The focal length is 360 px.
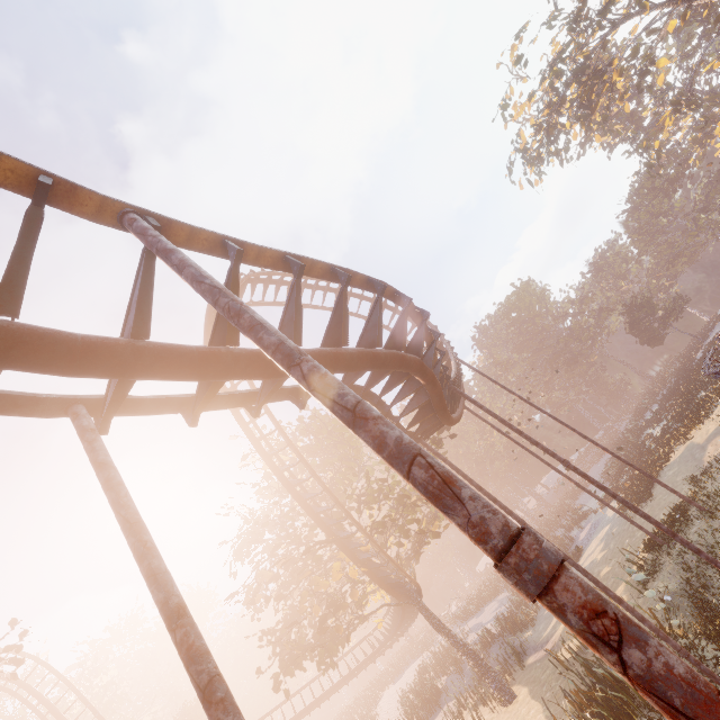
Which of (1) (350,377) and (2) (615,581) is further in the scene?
(2) (615,581)

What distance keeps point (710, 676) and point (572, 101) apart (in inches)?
1445

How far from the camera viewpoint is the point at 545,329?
2499 inches

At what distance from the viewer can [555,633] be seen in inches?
792

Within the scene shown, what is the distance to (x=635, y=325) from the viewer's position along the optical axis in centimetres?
4594

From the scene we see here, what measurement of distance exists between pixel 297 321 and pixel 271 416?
12.4m

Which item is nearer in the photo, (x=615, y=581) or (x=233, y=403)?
(x=233, y=403)

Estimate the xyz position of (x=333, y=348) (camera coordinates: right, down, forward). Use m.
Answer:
(-0.37, -0.17, 5.04)

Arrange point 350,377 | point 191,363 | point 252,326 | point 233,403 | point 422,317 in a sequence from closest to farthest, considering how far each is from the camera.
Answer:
point 252,326 → point 191,363 → point 233,403 → point 350,377 → point 422,317

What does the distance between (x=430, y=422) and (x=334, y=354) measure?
6457 mm

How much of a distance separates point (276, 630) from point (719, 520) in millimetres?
21719

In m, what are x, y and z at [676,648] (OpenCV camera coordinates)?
(7.26, 6.62, 8.26)

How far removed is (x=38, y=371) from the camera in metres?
2.69

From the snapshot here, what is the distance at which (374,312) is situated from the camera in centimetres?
598

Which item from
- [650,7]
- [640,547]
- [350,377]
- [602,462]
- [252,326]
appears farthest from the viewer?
[602,462]

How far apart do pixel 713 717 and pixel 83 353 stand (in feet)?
12.2

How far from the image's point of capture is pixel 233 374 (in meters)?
3.72

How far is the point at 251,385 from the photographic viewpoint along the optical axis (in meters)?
16.1

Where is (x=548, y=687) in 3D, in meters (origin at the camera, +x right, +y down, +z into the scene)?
(8.38, 14.57, 16.00)

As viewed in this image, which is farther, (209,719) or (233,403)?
(233,403)

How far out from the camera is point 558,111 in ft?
101

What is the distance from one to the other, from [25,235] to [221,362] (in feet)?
5.62

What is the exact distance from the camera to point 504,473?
63.8 meters
